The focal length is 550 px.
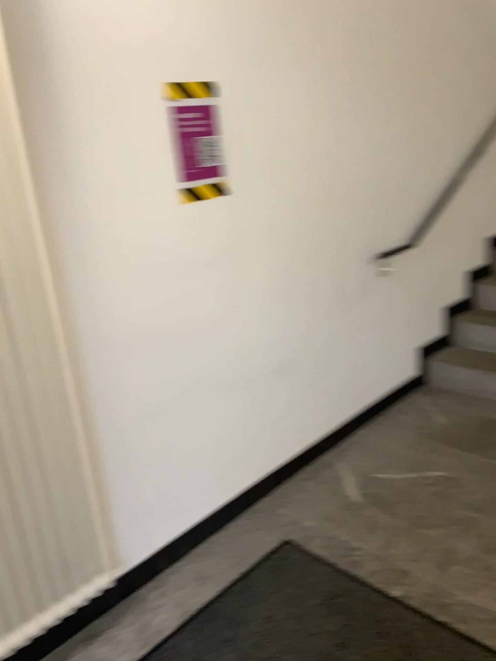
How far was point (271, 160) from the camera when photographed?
207 centimetres

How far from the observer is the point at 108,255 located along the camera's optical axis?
64.9 inches

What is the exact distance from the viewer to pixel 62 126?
4.85ft

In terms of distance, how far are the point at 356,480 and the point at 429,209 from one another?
151 cm

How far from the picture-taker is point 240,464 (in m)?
2.20

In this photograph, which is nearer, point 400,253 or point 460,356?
point 400,253

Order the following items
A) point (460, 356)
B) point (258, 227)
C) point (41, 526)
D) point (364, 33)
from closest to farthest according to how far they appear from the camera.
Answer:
point (41, 526)
point (258, 227)
point (364, 33)
point (460, 356)

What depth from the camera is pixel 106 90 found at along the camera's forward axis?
1.56m

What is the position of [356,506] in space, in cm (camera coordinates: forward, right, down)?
(222, 45, 74)

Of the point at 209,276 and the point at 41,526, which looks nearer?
the point at 41,526

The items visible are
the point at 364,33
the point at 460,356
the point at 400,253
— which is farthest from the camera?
the point at 460,356

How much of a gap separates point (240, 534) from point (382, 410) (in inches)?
46.5

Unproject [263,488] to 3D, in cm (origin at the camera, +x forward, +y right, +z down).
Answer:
(233, 7, 70)

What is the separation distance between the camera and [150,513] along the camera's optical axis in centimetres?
190

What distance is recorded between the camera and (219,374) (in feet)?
6.74

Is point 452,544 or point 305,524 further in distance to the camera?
point 305,524

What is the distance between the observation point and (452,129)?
9.92 ft

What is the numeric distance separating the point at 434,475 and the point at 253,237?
4.25 feet

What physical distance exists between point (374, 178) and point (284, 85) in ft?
2.33

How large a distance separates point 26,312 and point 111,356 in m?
0.36

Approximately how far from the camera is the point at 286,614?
5.64 ft

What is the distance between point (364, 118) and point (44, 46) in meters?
1.47

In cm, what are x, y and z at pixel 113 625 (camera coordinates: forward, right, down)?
(175, -43, 96)
